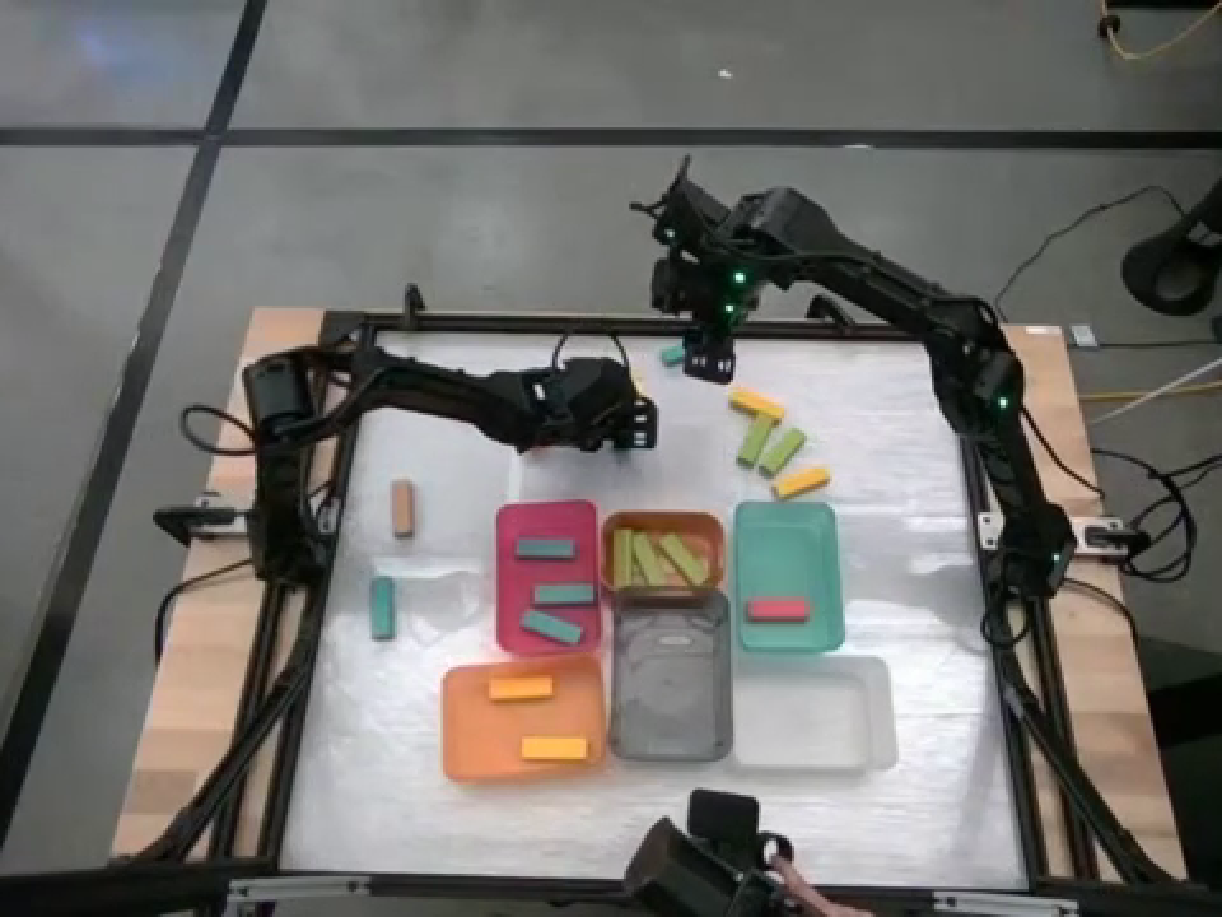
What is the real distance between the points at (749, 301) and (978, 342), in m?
0.233
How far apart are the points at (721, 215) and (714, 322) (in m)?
0.140
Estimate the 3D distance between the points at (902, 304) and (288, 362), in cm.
55.8
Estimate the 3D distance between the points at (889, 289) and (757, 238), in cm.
12.9
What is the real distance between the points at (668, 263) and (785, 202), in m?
0.176
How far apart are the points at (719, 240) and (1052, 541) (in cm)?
51.1
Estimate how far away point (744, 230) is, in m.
0.763
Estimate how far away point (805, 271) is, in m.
0.762
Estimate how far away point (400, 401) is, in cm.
77.3
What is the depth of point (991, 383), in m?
0.762
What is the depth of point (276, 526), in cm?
89.5
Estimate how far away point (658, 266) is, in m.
0.892
